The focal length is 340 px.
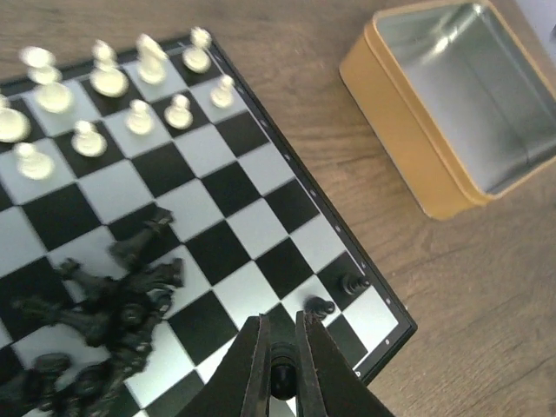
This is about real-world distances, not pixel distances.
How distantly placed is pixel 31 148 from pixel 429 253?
0.959 ft

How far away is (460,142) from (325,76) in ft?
0.522

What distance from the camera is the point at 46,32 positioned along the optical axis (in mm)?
239

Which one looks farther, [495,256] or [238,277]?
[495,256]

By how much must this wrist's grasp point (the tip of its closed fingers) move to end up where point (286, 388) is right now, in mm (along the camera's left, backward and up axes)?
(-1, -1, -16)

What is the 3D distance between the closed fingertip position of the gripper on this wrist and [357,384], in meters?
0.041

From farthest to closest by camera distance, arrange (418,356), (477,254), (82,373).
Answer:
(477,254) → (418,356) → (82,373)

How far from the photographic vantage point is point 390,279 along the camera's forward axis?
0.891ft

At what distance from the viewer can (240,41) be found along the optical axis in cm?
29.8

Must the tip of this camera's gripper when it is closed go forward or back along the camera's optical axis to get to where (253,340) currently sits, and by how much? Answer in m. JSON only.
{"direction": "back", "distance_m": 0.021}

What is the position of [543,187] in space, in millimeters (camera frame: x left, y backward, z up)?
(-297, -381, 28)

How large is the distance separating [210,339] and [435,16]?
37.2cm

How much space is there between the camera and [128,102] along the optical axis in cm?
22.5

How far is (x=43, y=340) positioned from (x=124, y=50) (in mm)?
196

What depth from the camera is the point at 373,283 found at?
246mm

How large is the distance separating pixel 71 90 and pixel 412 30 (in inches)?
12.51

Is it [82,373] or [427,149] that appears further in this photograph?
[427,149]

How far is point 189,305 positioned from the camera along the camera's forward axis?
0.198 m

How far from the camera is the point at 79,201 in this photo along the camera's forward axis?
0.195 metres

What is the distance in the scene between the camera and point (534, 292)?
323 mm

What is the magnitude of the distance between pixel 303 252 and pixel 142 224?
0.105 m

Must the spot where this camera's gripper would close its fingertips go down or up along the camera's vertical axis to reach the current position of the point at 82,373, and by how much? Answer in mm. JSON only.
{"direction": "down", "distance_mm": 45}

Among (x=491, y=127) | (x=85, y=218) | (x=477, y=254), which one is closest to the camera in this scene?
(x=85, y=218)

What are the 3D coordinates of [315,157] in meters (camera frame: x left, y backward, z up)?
(-0.029, -0.284, 0.045)

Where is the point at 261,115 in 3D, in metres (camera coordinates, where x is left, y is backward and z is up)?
(0.015, -0.260, 0.073)

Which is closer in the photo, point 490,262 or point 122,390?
point 122,390

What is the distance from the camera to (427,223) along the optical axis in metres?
0.304
